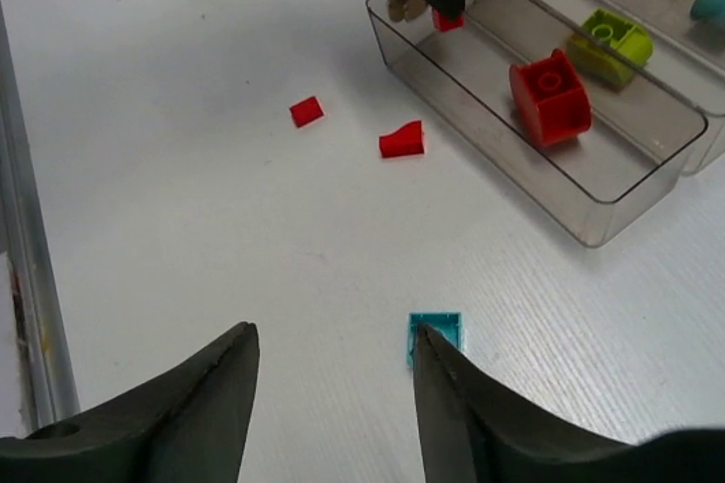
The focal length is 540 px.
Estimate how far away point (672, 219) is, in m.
0.335
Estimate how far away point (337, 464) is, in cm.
33.0
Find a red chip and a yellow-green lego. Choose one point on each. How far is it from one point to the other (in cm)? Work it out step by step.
Red chip: pixel (406, 140), depth ≈ 38.9 cm
Yellow-green lego: pixel (617, 33), depth ≈ 37.6 cm
Offset in the image plane ≈ 16.6 cm
Depth offset = 38.9 - 37.6 = 1.3 cm
Distance = sqrt(offset in the image plane^2 + depth offset^2) = sqrt(16.6^2 + 1.3^2) = 16.7 cm
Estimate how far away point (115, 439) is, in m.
0.071
